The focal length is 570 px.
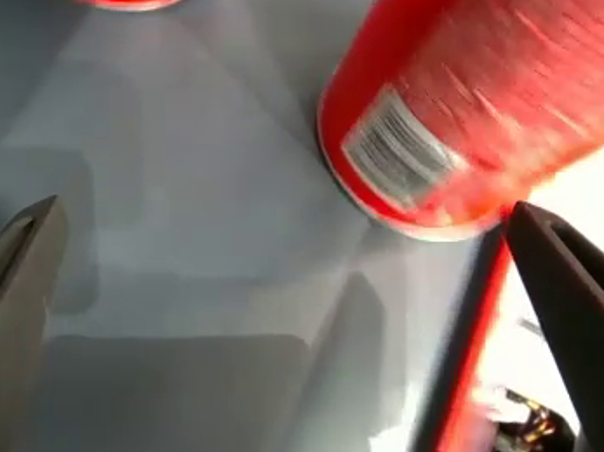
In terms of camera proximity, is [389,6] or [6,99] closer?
[389,6]

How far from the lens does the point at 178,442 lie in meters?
0.14

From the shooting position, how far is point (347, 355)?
0.16 m

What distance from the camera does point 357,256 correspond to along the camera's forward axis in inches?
6.50

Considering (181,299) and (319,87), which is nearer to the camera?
(181,299)

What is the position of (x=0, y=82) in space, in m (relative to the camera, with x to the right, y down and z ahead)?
(-0.087, -0.042, 0.158)

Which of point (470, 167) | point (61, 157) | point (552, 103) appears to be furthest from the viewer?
point (61, 157)

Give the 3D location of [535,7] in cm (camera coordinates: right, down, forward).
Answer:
(3.7, -3.5, 9.6)

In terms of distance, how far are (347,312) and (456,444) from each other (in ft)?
0.15

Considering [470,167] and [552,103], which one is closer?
[552,103]

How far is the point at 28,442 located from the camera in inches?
5.22

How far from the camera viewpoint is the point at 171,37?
0.570 ft

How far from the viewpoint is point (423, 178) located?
0.466 feet

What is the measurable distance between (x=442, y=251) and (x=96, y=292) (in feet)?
0.33

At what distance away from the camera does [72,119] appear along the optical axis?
0.524ft

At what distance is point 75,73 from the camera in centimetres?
16.4

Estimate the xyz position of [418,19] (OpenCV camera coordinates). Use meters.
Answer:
(0.023, -0.040, 0.115)

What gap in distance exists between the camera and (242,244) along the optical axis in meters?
0.16

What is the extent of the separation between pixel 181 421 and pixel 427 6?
111mm

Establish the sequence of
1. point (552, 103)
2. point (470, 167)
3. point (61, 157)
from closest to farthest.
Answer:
point (552, 103)
point (470, 167)
point (61, 157)

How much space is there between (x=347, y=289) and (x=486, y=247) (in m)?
0.05

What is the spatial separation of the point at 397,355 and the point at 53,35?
0.14 m

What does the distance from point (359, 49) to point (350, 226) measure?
0.166 feet
